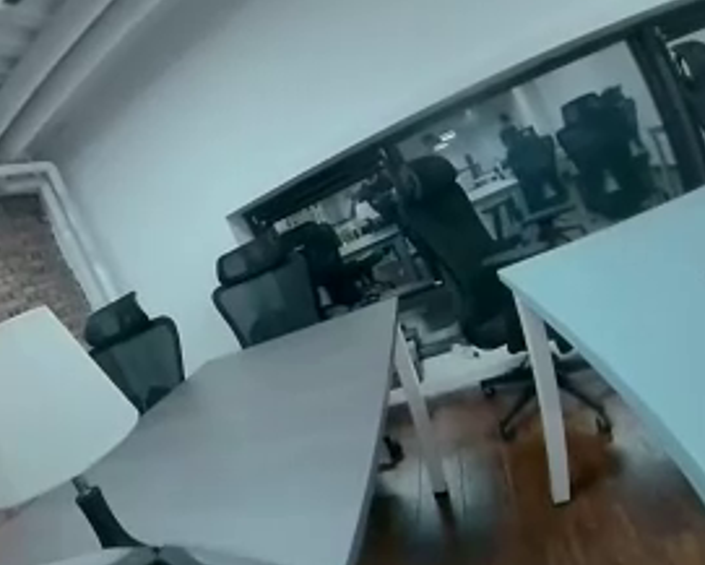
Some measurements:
**Question:** Give me the depth of the point at (149,233).
**Answer:** Roughly 2.25m.

**Question:** Looking at this photo, what's the depth of the point at (175,358)?
**Answer:** That's 1.44m.

**Question:** the point at (27,344) further than 0.65m from cam
**Answer:** No

